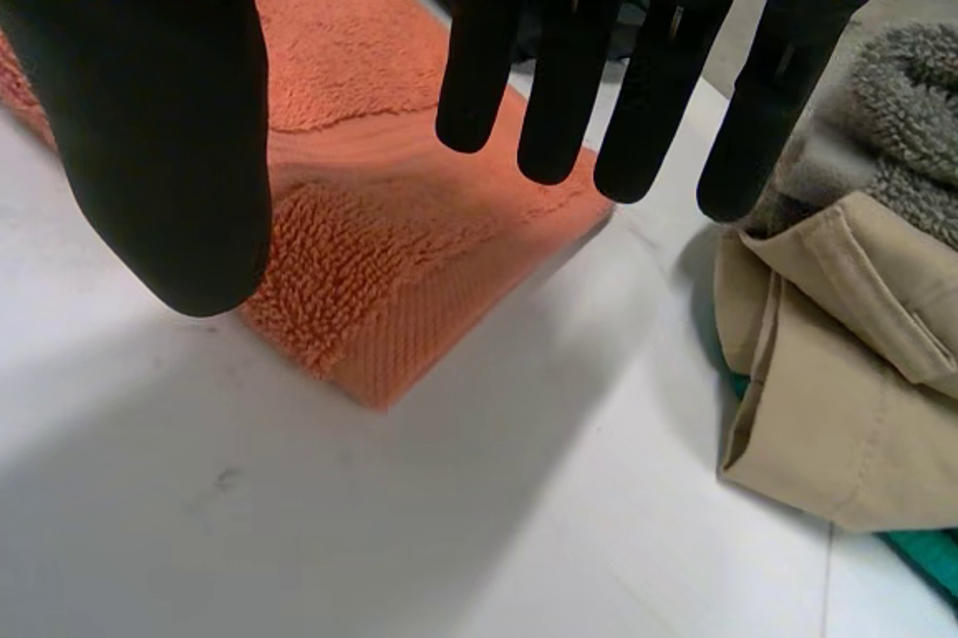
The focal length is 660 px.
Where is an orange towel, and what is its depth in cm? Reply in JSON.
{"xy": [355, 113], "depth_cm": 21.7}
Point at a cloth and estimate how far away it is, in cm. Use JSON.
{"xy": [919, 130], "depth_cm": 17.3}
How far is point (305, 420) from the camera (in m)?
0.135
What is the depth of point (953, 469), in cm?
17.1
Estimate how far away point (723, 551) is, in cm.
17.9
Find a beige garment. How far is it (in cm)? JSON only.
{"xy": [846, 443], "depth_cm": 18.2}
